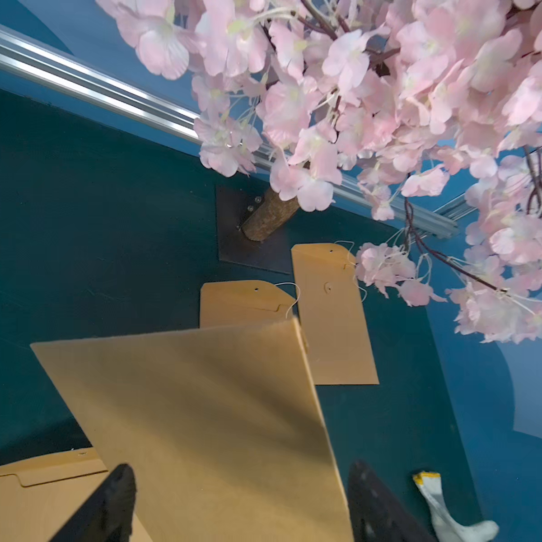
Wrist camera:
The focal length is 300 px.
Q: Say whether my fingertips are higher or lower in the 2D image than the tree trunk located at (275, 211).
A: lower
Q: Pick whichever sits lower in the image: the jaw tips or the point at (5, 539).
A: the point at (5, 539)
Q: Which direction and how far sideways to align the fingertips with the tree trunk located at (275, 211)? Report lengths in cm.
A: right 5.2 centimetres
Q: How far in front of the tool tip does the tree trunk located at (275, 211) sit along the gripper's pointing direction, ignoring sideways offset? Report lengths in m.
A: about 0.398 metres
